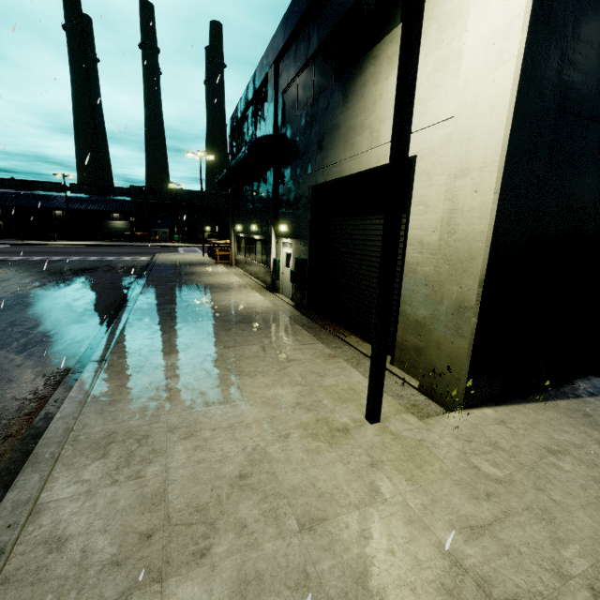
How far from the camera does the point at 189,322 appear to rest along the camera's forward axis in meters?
9.45

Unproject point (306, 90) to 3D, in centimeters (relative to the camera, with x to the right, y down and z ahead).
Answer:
(22, -760, 1088)

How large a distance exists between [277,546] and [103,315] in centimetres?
1054

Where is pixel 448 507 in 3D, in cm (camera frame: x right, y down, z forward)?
(163, 228, 330)

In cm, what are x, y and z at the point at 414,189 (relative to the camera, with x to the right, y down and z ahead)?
(234, -224, 611)

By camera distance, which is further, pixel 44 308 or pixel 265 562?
pixel 44 308

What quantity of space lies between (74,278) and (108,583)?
63.3 feet

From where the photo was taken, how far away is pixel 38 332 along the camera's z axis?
884 centimetres

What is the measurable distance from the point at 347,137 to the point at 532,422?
775 centimetres

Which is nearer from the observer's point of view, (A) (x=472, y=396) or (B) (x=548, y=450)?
(B) (x=548, y=450)

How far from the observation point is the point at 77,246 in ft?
140

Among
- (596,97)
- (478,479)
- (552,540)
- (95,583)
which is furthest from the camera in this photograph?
(596,97)

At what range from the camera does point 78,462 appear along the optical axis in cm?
374

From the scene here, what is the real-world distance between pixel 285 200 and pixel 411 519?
39.7 ft

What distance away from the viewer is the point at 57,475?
353 centimetres

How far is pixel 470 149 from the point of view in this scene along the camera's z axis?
4711 millimetres

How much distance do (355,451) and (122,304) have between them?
11.4 meters

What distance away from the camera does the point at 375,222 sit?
7832 mm

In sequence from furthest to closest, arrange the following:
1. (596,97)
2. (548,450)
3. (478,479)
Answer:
(596,97) → (548,450) → (478,479)

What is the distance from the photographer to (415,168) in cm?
605

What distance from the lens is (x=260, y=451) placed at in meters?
4.04

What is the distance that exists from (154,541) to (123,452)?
147 cm
